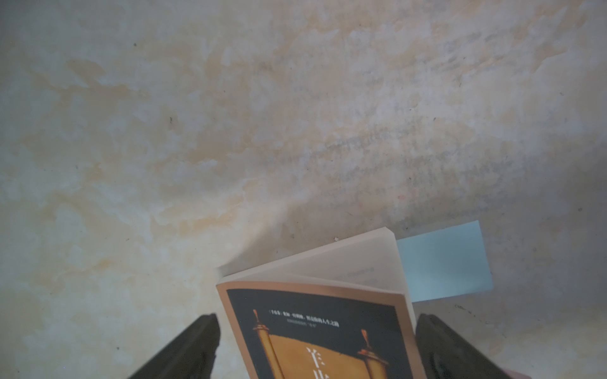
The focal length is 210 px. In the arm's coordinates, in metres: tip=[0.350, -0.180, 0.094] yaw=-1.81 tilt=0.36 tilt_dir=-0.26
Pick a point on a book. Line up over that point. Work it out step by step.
Book: at (319, 308)
Spot straight below the gripper: (307, 278)
Gap right in the image ≈ 0.007 m
Gap up in the image ≈ -0.017 m
Image right, in the arm's axes = (cos(yaw), sin(yaw)) = (cos(-1.81), sin(-1.81)) = (-0.237, -0.972)
Image up, in the arm's axes = (-sin(yaw), cos(yaw)) = (0.972, -0.237)
Move = gap right × image right + gap up × image up = 0.007 × (-0.237, -0.972) + (-0.017) × (0.972, -0.237) = (-0.018, -0.003) m
New position = tip + move = (0.350, -0.180) + (-0.018, -0.003) = (0.332, -0.183) m
Length of the move = √((-0.018)² + (-0.003)²) = 0.018 m
Already lined up (within 0.02 m)? 0.018 < 0.02, so yes
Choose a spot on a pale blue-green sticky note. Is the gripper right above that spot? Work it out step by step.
Pale blue-green sticky note: at (443, 257)
Spot straight below the gripper: (307, 278)
Gap right in the image ≈ 0.111 m
Gap up in the image ≈ -0.005 m (as if seen from straight overhead; perspective puts the point's pixel above the landing spot)
Image right, in the arm's axes = (cos(yaw), sin(yaw)) = (cos(-1.81), sin(-1.81)) = (-0.237, -0.972)
Image up, in the arm's axes = (-sin(yaw), cos(yaw)) = (0.972, -0.237)
Move = gap right × image right + gap up × image up = 0.111 × (-0.237, -0.972) + (-0.005) × (0.972, -0.237) = (-0.031, -0.107) m
New position = tip + move = (0.350, -0.180) + (-0.031, -0.107) = (0.319, -0.287) m
Length of the move = √((-0.031)² + (-0.107)²) = 0.111 m
Lined up (within 0.02 m)? 0.111 ≥ 0.02, so no
